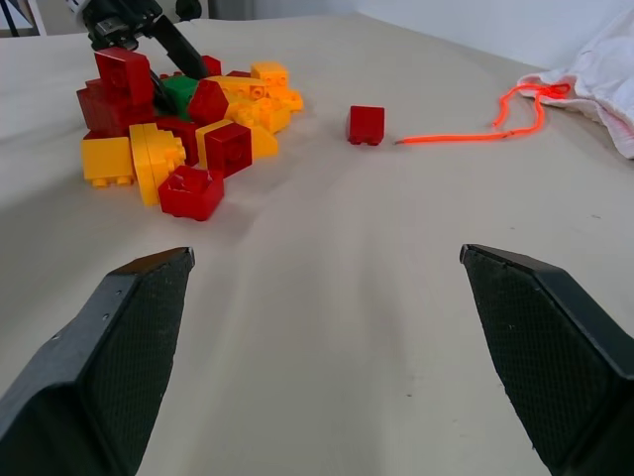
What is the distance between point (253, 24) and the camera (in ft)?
2.500

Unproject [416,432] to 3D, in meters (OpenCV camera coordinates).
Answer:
(0.042, 0.079, 0.156)

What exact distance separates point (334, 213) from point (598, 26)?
0.566 m

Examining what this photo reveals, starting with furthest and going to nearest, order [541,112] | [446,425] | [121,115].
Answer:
[541,112] > [121,115] > [446,425]

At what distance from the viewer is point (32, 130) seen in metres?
0.357

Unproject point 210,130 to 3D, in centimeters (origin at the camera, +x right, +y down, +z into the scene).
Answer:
(-7.6, -7.9, 29.2)

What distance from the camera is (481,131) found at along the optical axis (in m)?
0.400

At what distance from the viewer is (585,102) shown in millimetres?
433

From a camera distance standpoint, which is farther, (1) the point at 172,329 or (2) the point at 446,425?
(2) the point at 446,425

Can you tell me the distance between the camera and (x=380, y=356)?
0.183 meters

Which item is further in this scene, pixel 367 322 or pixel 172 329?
pixel 367 322

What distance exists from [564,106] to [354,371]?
460mm

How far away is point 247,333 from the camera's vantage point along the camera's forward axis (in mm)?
189

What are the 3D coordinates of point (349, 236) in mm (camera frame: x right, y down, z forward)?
(24, 0, 252)

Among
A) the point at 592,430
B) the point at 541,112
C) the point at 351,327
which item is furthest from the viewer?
the point at 541,112

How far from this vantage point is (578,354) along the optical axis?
2.43 inches

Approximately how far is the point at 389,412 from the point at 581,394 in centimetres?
11.3

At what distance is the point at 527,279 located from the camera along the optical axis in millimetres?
74

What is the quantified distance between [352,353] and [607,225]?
22.6 centimetres

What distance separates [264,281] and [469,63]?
0.569 m

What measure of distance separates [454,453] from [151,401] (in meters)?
0.126

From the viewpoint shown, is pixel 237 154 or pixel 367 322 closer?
pixel 367 322

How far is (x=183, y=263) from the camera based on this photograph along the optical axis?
9.7 cm
